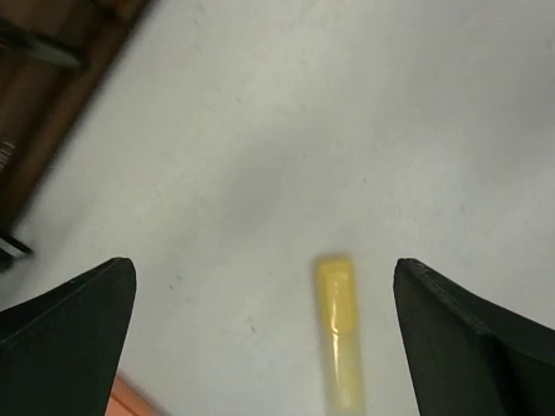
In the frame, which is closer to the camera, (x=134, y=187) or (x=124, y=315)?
(x=124, y=315)

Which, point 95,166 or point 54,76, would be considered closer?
point 54,76

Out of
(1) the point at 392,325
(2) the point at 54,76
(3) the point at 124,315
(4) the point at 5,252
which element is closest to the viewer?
(3) the point at 124,315

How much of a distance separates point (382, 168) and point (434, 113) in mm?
46

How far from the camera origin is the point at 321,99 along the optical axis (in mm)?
295

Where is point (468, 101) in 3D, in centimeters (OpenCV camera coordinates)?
(11.7, -6.5, 29.7)

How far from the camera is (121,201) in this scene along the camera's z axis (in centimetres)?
30.2

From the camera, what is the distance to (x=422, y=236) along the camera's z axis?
310mm

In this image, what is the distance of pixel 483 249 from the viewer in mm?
312

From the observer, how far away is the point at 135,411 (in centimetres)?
31.0

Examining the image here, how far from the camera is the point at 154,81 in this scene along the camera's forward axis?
291mm

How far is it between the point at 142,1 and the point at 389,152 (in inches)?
6.61

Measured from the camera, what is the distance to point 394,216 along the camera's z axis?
1.008ft

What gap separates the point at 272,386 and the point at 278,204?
0.123m

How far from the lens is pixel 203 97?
293 millimetres

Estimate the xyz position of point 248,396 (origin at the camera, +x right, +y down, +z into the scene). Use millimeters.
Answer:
(-19, 127, 324)

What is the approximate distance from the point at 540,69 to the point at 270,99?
0.546 feet

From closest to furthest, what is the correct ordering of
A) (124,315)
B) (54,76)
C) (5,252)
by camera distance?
(124,315)
(54,76)
(5,252)

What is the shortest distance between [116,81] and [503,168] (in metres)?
0.243

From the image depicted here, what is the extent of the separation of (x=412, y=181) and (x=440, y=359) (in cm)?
20.9

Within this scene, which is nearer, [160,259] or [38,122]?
[38,122]

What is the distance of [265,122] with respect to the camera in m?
0.296

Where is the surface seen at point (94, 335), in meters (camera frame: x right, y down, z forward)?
(-0.045, 0.031, 0.119)
